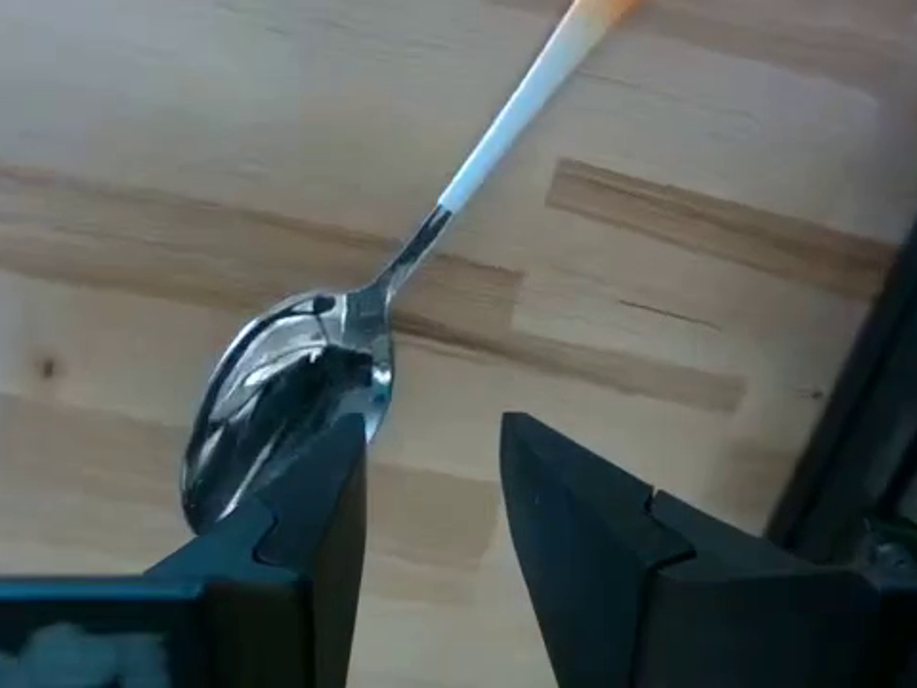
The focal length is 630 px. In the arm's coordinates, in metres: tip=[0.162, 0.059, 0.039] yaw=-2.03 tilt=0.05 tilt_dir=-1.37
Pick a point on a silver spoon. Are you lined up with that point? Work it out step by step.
Silver spoon: pixel (287, 413)
Going straight down, the gripper lands at: (422, 345)
Offset right in the picture: about -0.033 m
Offset up in the picture: about -0.012 m
Picture right, in the arm's axes = (cos(yaw), sin(yaw)) = (cos(-2.03), sin(-2.03)) = (-0.443, -0.896)
Picture up, in the arm's axes = (-sin(yaw), cos(yaw)) = (0.896, -0.443)
Move = offset right * picture right + offset up * picture up = -0.033 * (-0.443, -0.896) + (-0.012) * (0.896, -0.443) = (0.004, 0.035) m
Target = tip + move = (0.162, 0.059) + (0.004, 0.035) = (0.166, 0.094) m
Length of the move = sqrt(0.004^2 + 0.035^2) = 0.035 m
Lined up (within 0.02 m)? 0.035 >= 0.02, so no
